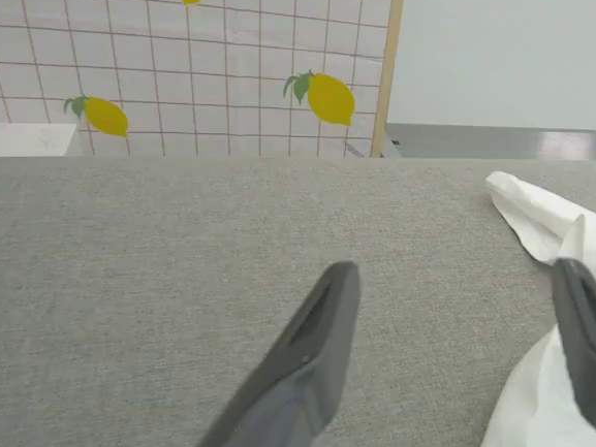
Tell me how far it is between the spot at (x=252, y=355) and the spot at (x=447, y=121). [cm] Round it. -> About 103 centimetres.
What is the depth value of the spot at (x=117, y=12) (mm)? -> It's roughly 786 millimetres from the lens.
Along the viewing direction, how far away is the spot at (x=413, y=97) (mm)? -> 1099 millimetres from the camera.
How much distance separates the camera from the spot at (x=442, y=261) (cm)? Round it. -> Close to 29 centimetres.
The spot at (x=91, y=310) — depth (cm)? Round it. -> I'd estimate 25 centimetres.
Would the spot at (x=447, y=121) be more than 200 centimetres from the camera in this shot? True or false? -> false
